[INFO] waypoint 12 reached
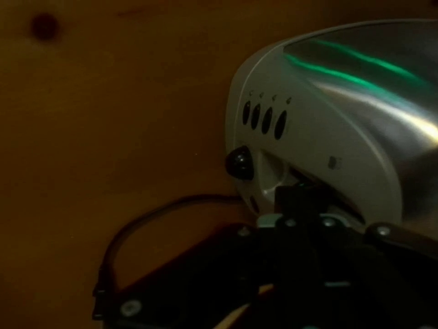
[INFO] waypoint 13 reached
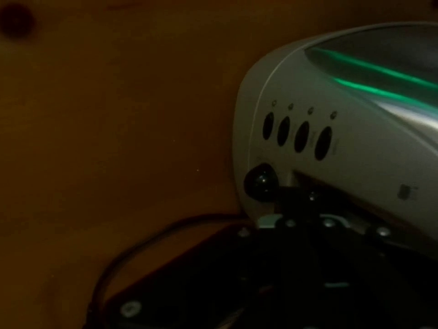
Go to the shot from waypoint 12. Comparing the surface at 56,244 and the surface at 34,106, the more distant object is the surface at 56,244.
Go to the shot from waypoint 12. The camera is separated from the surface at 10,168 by 26.5 centimeters.
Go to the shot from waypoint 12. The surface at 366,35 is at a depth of 23.4 centimeters.
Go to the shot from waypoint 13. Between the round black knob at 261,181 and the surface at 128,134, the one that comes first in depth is the round black knob at 261,181.
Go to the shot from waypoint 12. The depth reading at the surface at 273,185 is 22.3 centimeters.
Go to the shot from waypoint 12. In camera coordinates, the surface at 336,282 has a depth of 9.9 centimeters.
